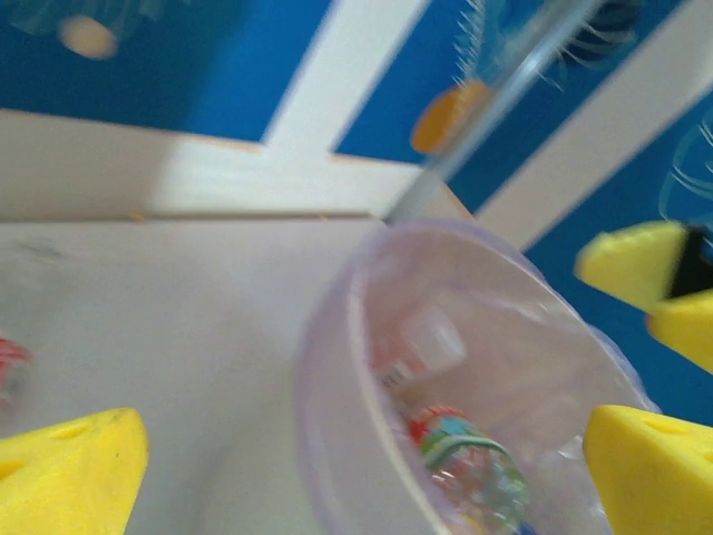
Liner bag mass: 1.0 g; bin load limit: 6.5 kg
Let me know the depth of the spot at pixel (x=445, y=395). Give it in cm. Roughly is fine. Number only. 45
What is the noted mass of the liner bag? 1.0 g
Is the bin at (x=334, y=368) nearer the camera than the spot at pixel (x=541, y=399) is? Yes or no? yes
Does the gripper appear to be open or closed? The gripper appears open, with its yellow fingers spread apart.
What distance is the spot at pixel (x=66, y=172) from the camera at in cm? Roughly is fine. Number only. 48
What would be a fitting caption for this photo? A gripper with yellow fingers hovers by a lined bin with bottles inside.
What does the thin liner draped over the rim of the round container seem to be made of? Thin plastic
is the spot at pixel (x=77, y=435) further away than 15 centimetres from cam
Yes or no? no
